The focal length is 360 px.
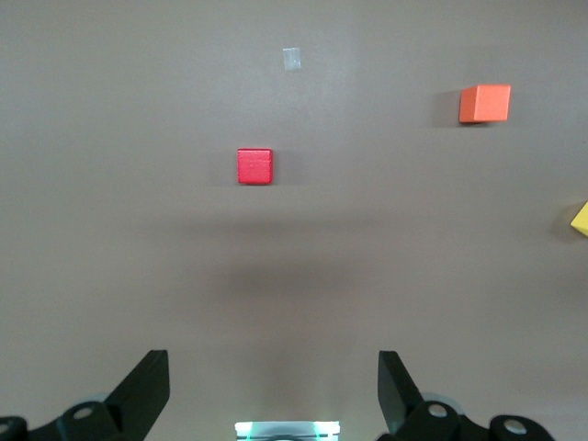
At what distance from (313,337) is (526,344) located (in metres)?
0.40

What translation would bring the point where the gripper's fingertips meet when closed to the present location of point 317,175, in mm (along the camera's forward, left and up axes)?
(404, -43, 141)

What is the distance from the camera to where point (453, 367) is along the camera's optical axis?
663 mm

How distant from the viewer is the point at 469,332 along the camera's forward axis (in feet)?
2.12

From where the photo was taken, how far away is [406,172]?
57.2 centimetres

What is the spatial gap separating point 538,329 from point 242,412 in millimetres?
574

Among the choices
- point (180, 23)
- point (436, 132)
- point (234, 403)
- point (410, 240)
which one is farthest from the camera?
point (234, 403)

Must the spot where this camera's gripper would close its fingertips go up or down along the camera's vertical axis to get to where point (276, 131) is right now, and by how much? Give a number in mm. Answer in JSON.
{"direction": "up", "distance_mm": 205}

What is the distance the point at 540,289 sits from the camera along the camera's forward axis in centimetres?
63.0

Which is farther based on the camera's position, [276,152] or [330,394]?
[330,394]

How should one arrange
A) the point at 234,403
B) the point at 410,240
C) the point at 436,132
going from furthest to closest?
the point at 234,403, the point at 410,240, the point at 436,132

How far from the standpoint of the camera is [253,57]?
52.3cm

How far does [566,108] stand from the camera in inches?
21.89

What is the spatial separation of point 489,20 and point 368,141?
0.25 metres

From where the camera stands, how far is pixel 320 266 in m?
0.61

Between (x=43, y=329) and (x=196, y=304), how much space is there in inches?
10.64

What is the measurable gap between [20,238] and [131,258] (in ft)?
0.59

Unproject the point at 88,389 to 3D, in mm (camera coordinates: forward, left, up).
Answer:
(645, 381, -301)

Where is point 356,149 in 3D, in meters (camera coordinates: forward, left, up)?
(0.561, -0.093, 0.118)

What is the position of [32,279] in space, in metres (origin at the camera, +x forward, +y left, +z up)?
(0.591, 0.443, -0.093)

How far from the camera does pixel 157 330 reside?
0.62 m

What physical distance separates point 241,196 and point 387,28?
334mm

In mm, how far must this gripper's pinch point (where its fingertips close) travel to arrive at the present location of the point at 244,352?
510

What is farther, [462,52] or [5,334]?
[5,334]

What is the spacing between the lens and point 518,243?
23.94 inches

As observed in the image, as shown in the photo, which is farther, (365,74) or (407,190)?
(407,190)

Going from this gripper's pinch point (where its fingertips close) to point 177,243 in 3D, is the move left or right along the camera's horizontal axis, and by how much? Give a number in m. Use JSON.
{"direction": "left", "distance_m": 0.186}
